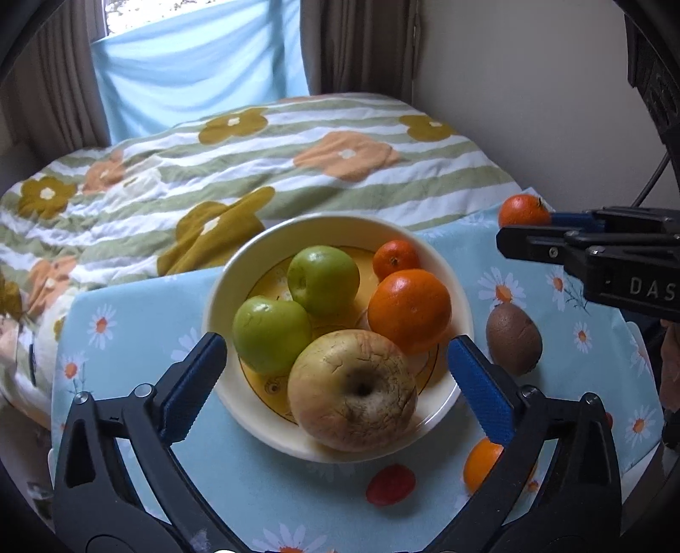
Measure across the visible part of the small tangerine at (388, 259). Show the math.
True span ~ 3.8 cm
Opposite edges: (372, 266), (415, 250)
Span in pixels = sqrt((415 - 372)**2 + (266 - 250)**2) = 46 px
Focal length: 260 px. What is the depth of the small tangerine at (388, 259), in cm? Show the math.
Distance from the camera = focal length * true span / span in pixels = 260 * 3.8 / 46 = 21.5 cm
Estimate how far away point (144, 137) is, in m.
0.77
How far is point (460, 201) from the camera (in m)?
0.57
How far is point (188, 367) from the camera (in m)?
0.08
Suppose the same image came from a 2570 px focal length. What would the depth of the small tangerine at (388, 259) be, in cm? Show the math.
Distance from the camera = focal length * true span / span in pixels = 2570 * 3.8 / 46 = 212.3 cm
